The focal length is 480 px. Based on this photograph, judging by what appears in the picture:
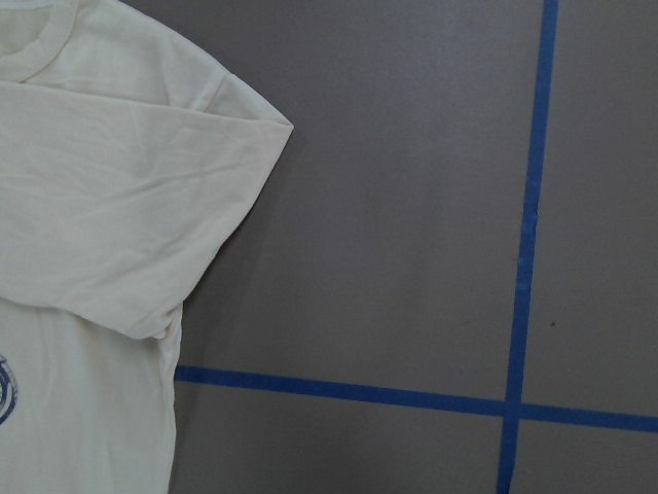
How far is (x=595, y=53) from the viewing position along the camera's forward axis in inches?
12.45

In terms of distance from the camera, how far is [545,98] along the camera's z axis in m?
0.314

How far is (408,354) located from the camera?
0.304 meters

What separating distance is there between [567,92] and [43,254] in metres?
0.358

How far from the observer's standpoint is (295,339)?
0.305 metres

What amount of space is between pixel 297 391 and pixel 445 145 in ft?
0.610

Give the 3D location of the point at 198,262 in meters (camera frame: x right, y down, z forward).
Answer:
(-0.084, 0.011, 0.303)

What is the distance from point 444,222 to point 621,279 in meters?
0.120

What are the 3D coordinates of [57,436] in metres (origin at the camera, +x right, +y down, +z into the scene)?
(-0.173, 0.121, 0.299)

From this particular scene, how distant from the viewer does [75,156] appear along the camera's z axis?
0.312 metres

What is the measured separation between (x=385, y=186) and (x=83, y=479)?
0.266 m

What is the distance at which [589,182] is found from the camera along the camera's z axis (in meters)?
0.311

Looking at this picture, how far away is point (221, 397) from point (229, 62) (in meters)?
0.220

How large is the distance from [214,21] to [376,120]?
0.129 m

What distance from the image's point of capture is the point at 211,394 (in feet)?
0.993

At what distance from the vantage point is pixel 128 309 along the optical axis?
296 mm

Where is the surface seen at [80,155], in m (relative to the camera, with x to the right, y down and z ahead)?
(-0.164, -0.059, 0.312)

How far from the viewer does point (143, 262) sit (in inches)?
11.93
